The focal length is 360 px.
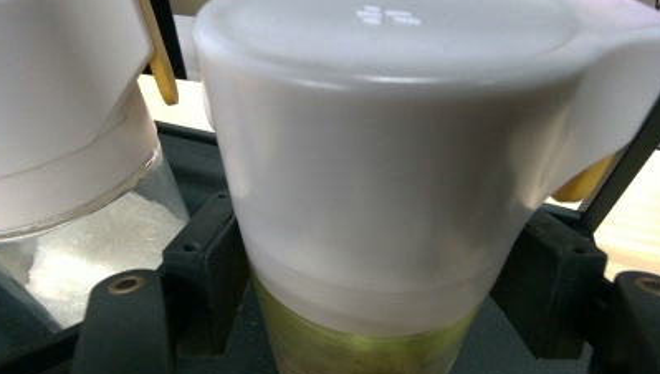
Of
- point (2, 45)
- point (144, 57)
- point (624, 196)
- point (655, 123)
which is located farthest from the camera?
point (624, 196)

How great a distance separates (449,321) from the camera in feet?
0.20

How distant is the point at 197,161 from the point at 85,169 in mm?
158

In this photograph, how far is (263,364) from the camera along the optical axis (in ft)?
0.47

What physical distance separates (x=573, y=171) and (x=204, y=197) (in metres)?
0.20

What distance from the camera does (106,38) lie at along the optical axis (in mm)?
82

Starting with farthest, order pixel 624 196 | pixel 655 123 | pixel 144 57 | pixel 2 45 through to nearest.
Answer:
pixel 624 196
pixel 655 123
pixel 144 57
pixel 2 45

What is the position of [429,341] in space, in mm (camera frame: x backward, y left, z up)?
(-62, -17, -27)

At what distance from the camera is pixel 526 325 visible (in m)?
0.07

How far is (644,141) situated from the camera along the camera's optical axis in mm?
156

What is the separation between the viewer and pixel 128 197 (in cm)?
10.3

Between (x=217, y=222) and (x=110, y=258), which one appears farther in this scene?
(x=110, y=258)

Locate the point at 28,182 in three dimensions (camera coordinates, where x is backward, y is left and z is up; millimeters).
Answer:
(-82, 69, 1)

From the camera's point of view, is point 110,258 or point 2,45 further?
point 110,258

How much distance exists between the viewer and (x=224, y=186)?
22.4cm

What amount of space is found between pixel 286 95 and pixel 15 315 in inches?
7.77

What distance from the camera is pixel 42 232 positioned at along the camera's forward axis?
91 mm

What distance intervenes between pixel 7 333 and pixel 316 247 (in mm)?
182

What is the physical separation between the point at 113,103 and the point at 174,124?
0.20 m

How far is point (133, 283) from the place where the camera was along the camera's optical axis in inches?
2.44

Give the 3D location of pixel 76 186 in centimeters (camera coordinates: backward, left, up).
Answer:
(-8.9, 6.3, 0.0)

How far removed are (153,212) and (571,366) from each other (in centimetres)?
15.6
